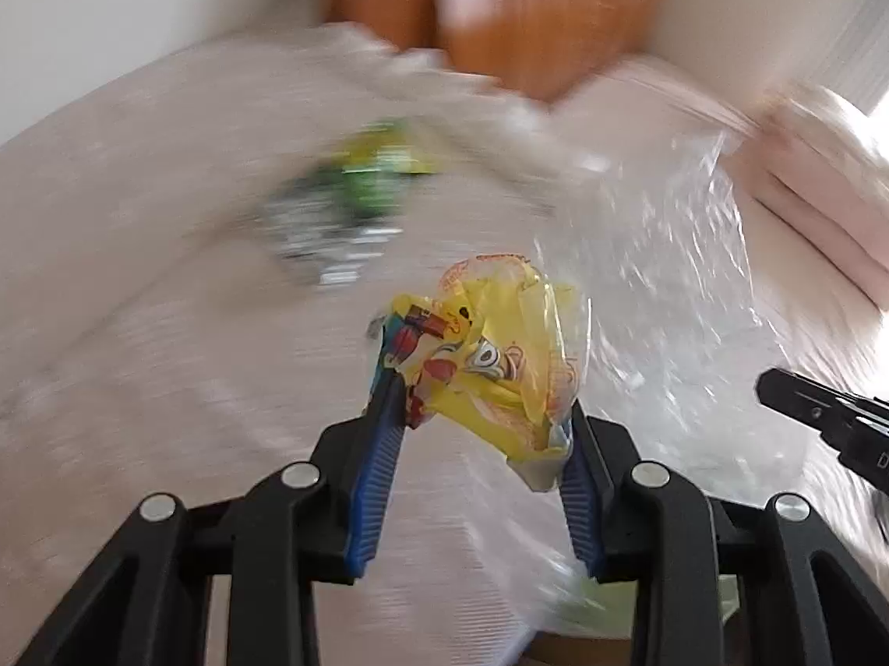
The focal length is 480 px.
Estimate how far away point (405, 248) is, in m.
0.338
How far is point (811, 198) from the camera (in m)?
1.075
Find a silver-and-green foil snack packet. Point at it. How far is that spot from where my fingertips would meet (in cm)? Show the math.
Where the fingertips would meet: pixel (471, 399), depth ~ 13.1 cm
Silver-and-green foil snack packet: pixel (341, 203), depth ~ 32.7 cm
Forward = object depth - fingertip depth = 32.7 - 13.1 = 19.6 cm
Right of the fingertips ~ -9.2 cm
Down from the fingertips ~ -8.4 cm
Straight-line distance = sqrt(forward**2 + right**2 + down**2) = sqrt(19.6**2 + (-9.2)**2 + (-8.4)**2) = 23.2 cm
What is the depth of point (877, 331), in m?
1.028
